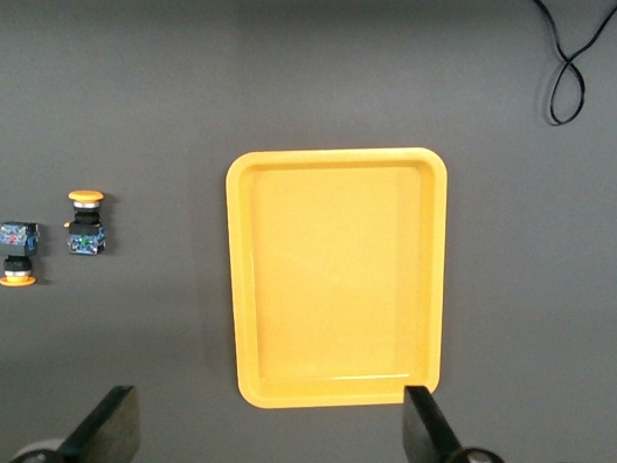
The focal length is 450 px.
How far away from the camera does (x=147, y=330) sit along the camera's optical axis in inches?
23.54

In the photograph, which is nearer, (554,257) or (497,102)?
(497,102)

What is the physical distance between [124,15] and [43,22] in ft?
0.32

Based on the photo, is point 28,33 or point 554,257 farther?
point 554,257

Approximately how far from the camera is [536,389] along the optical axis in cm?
64.0

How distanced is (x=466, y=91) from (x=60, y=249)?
0.55 metres

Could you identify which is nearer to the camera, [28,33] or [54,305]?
[28,33]

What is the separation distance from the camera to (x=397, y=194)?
1.896 feet

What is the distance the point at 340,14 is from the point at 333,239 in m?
0.27

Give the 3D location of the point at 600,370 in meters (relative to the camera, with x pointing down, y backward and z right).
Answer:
(0.194, -0.639, 0.408)

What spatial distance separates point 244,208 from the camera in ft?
1.82

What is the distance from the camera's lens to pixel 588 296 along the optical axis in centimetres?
61.8

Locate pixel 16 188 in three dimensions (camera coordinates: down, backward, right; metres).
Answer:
(-0.054, -0.558, -0.371)

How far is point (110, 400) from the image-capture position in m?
0.14

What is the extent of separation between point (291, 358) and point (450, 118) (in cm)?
37.2

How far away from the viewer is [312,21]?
0.54 m

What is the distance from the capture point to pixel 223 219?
1.890 feet

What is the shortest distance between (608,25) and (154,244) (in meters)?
0.62

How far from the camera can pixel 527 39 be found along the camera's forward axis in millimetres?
556

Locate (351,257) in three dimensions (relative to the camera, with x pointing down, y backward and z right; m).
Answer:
(0.034, -0.589, 0.055)

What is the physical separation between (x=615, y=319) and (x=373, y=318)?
0.33 m
